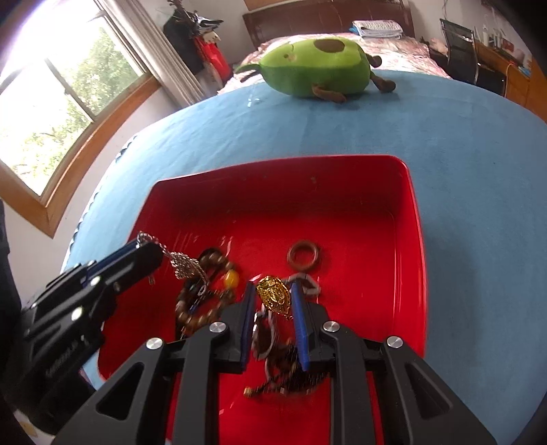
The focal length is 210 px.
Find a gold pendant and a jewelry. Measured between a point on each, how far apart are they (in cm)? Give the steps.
Gold pendant: pixel (274, 294), depth ≈ 12.3 cm
Jewelry: pixel (303, 244), depth ≈ 18.2 cm
Offset in the image plane ≈ 3.7 cm
Depth offset = 18.2 - 12.3 = 5.9 cm
Total distance = √(offset in the image plane² + depth offset²) = √(3.7² + 5.9²) = 7.0 cm
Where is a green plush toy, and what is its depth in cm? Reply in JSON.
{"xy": [331, 68], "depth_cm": 22.4}
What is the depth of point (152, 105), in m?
1.284
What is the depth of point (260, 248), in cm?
20.4
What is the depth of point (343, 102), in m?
0.264
